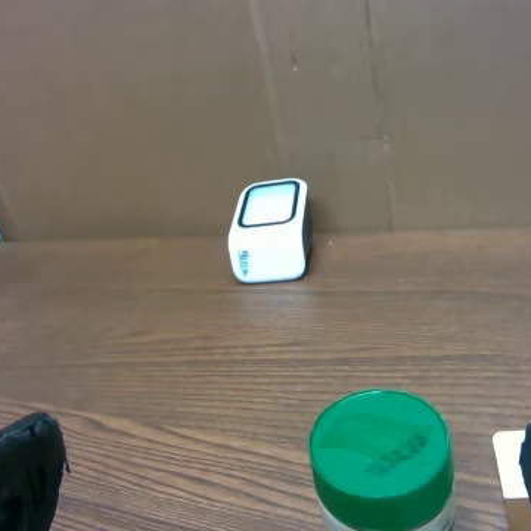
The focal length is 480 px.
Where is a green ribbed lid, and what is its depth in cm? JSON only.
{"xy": [381, 443], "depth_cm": 21.9}
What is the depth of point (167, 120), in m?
0.703
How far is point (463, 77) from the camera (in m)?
0.523
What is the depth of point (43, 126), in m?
0.819
